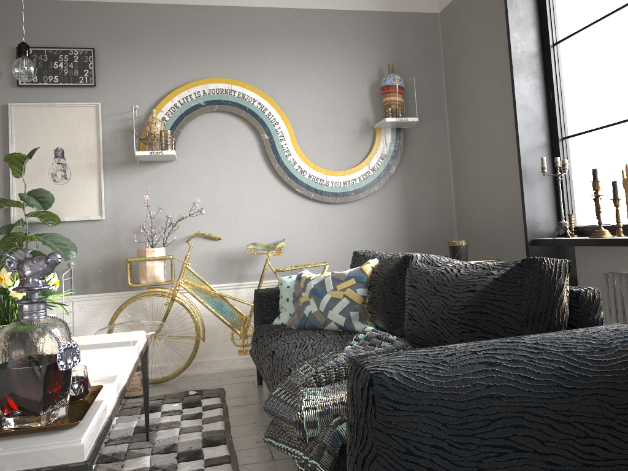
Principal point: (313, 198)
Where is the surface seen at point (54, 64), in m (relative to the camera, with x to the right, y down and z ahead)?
(-1.77, -0.91, 3.69)

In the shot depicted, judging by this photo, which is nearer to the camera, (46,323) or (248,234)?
(46,323)

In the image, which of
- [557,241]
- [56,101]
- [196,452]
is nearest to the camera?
[196,452]

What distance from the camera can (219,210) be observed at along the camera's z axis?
12.7 feet

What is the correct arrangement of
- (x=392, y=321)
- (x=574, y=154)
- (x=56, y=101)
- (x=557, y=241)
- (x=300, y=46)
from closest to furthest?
(x=392, y=321)
(x=557, y=241)
(x=574, y=154)
(x=56, y=101)
(x=300, y=46)

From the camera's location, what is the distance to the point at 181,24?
392 centimetres

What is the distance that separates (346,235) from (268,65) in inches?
54.8

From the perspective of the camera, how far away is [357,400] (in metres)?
1.27

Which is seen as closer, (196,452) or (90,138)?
(196,452)

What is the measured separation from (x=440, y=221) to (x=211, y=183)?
69.8 inches

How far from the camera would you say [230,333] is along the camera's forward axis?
3.66 metres

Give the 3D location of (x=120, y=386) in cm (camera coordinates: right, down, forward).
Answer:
(-58, 56, 163)

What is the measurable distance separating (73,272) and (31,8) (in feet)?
5.99

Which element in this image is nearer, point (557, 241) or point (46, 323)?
point (46, 323)

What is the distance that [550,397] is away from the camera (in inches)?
51.2

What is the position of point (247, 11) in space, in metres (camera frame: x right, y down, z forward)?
(-0.49, -1.39, 4.03)

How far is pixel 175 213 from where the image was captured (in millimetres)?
3805

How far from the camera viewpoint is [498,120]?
11.8ft

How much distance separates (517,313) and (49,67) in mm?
3388

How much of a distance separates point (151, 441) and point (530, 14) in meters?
3.23

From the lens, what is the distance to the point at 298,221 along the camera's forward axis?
3987 mm

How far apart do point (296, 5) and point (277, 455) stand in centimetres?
315

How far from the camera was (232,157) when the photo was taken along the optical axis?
12.9 feet
